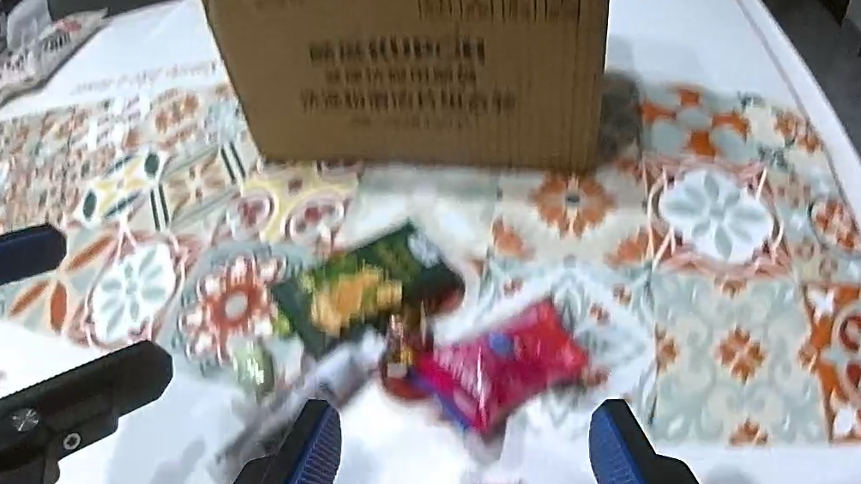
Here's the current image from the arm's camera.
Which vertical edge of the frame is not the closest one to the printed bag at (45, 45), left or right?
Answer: right
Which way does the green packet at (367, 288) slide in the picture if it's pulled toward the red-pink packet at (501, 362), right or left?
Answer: right
